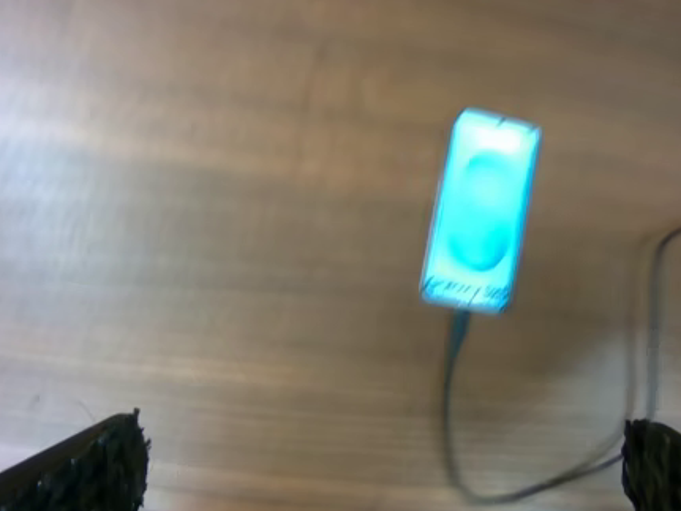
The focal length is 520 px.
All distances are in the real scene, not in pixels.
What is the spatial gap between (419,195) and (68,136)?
0.809 feet

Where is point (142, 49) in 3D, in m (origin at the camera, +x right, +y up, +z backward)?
(-0.135, 0.142, -0.371)

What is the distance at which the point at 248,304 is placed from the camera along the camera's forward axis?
1.238ft

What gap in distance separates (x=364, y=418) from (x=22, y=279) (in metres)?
0.25

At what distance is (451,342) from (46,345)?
0.28 m

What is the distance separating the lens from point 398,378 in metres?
0.39

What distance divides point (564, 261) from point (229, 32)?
1.018 ft

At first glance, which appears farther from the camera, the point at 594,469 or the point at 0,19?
the point at 594,469

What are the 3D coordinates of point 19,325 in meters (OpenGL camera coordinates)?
(-0.212, -0.046, -0.362)

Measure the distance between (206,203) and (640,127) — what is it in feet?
1.18

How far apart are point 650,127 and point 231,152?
0.34 m

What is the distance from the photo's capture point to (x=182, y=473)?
37.2 cm

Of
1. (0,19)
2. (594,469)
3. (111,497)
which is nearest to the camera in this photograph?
(111,497)

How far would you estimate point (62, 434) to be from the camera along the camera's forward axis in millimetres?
364

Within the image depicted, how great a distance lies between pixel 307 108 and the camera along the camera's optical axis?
0.38m

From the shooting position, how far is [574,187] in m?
0.40

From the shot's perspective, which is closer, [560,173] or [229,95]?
[229,95]

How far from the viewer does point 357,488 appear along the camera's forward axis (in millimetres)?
385

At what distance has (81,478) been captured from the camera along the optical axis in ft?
0.27

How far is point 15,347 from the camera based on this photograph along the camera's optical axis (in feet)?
1.19

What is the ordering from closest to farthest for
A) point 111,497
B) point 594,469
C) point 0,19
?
1. point 111,497
2. point 0,19
3. point 594,469

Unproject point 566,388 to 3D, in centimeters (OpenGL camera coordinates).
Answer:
(18.7, -11.0, -40.3)

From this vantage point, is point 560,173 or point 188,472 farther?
point 560,173
